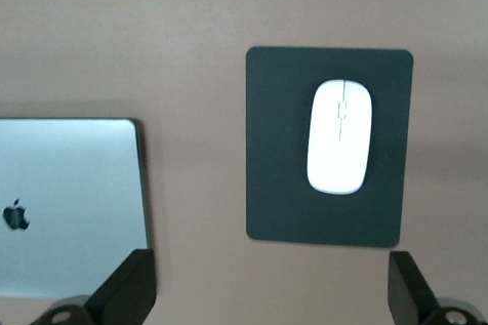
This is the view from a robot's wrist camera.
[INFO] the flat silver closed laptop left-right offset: 261 millimetres left.
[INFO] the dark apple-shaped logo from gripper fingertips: 417 millimetres.
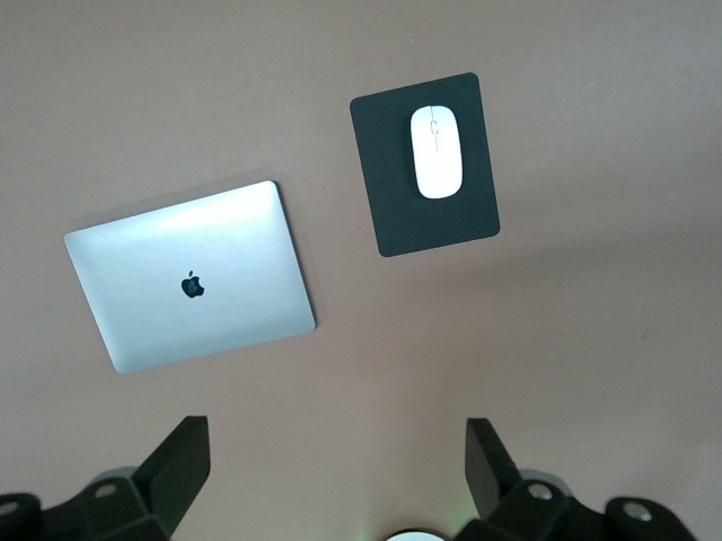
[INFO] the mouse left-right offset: 98 millimetres right.
